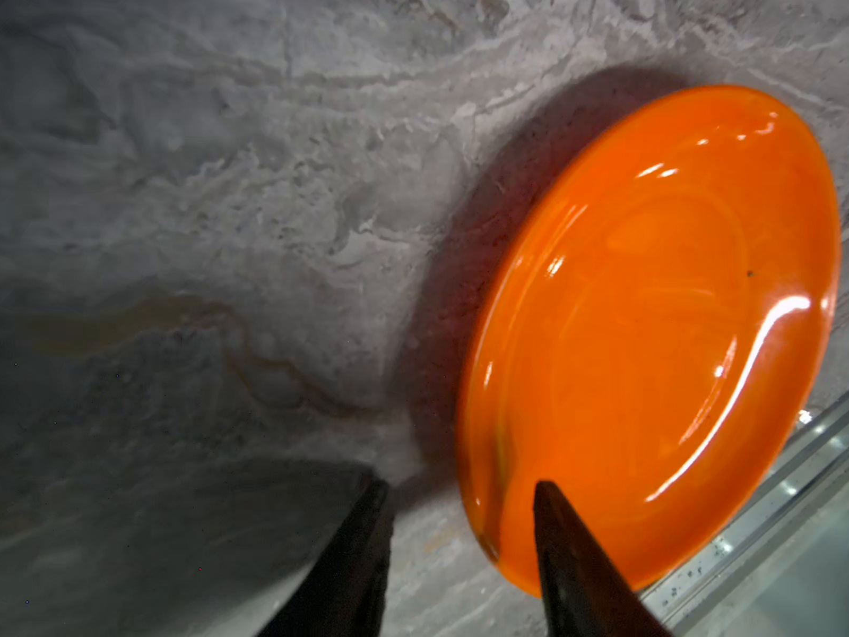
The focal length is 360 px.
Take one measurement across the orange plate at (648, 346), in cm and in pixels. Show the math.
Real size ≈ 14.1 cm
Edge pixels: (516, 584), (781, 103)
Size in pixels = sqrt((781 - 516)^2 + (584 - 103)^2) = 549 px
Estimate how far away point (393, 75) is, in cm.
7.5
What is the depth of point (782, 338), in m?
0.14
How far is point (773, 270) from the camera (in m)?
0.13
